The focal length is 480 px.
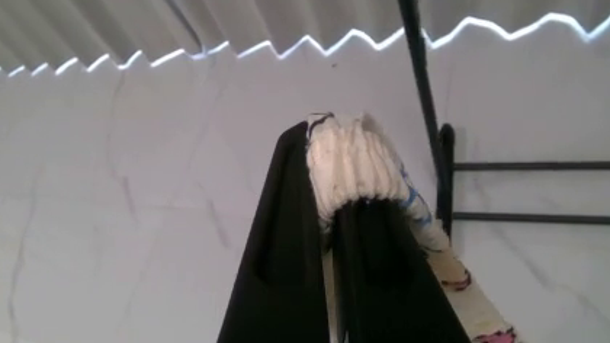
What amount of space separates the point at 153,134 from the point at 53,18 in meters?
0.711

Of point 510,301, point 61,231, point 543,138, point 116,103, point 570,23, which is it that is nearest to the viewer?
point 510,301

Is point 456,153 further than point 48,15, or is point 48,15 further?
point 48,15

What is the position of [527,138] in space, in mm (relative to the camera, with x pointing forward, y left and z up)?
(1244, -576, 85)

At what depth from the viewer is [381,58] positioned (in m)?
1.541

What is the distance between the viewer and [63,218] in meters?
1.590

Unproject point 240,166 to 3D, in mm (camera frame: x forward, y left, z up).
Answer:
(1482, 207, 16)

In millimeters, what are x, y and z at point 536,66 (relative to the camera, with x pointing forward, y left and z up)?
(1350, -654, 299)

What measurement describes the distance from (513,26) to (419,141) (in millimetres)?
475

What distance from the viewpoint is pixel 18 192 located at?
5.687 ft

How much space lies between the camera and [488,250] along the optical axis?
112.2 centimetres

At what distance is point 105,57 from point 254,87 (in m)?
0.811

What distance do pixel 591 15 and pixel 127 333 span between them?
5.136 feet

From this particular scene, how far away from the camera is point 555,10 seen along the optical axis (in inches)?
54.34

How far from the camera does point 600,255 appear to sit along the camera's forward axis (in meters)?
1.047

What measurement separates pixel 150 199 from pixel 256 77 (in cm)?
56.4

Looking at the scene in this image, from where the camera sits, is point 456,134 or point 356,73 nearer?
point 456,134

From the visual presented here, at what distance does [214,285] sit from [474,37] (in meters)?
1.082

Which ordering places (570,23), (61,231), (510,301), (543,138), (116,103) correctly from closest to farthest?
(510,301), (543,138), (570,23), (61,231), (116,103)

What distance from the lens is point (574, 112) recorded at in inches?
48.98

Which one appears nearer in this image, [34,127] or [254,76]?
[254,76]

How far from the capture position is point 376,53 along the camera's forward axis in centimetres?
155.5

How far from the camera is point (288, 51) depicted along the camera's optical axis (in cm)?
168.3
